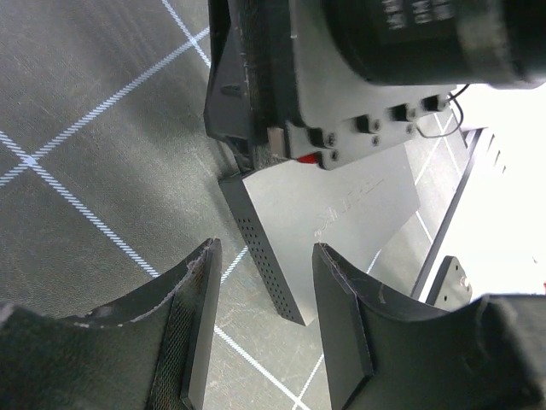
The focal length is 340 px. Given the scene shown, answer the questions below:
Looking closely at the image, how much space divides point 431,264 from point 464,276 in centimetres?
6.3

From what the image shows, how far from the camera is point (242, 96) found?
0.325ft

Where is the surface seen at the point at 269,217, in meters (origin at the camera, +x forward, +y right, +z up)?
(0.187, -0.003, -0.006)

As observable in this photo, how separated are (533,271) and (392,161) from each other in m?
0.471

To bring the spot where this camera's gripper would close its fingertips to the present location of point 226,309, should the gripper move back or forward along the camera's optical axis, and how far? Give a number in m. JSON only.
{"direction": "forward", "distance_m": 0.048}

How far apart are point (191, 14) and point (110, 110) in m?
0.073

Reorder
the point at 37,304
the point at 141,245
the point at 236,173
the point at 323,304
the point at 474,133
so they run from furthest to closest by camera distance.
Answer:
the point at 474,133, the point at 236,173, the point at 141,245, the point at 37,304, the point at 323,304

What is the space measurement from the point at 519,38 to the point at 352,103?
0.135 ft

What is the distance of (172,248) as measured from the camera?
0.177m

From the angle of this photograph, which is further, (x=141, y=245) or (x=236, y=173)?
(x=236, y=173)

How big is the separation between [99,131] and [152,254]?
0.211 ft

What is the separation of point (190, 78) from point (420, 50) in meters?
0.143

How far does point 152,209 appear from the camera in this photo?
17.1 cm

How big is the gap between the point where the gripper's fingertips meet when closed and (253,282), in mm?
68

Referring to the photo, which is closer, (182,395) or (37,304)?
(182,395)

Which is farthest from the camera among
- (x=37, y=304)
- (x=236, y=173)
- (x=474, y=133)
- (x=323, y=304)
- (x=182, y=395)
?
(x=474, y=133)

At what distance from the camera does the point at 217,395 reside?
0.193 meters

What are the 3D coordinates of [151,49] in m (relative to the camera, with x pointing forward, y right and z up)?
(0.171, -0.063, 0.080)

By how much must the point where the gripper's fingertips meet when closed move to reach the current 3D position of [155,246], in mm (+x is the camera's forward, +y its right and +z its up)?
(23, -57, -2)

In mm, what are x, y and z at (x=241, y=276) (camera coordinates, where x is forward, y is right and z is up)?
(204, -20, -42)

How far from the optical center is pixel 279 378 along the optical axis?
222mm

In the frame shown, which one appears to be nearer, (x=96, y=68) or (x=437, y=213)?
(x=96, y=68)

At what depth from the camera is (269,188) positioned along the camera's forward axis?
0.186 metres

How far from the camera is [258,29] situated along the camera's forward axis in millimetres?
93

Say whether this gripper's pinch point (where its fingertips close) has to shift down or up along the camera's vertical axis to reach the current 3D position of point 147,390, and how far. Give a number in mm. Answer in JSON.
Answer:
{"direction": "down", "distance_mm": 18}

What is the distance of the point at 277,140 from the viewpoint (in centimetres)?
9.3

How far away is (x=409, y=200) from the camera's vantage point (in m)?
0.279
